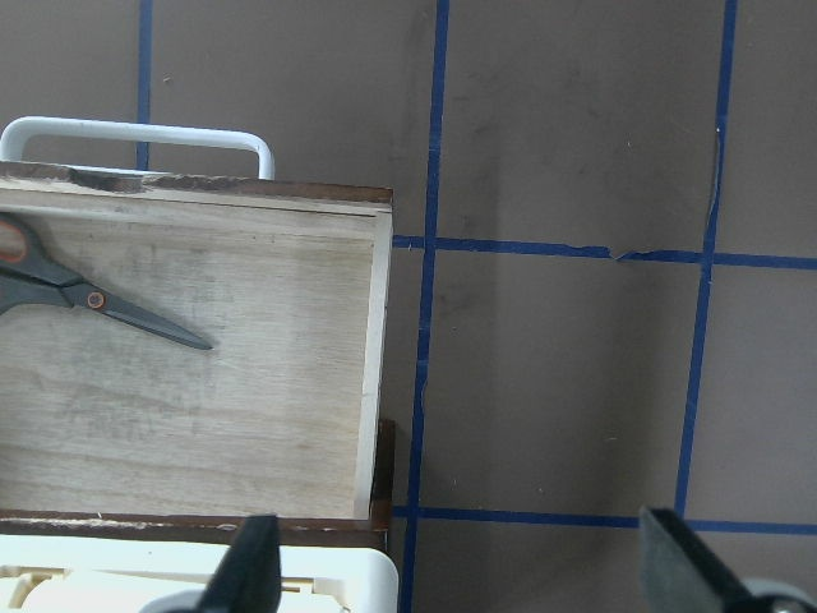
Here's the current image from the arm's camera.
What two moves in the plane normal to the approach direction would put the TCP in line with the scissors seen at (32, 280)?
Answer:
10.3 inches to the left; 2.1 inches up
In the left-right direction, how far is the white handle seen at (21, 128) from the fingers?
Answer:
9.8 inches to the left
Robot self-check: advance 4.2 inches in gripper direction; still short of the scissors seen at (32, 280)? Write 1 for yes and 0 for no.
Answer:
1
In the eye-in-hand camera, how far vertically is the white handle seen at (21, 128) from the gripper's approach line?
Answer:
5.7 inches up
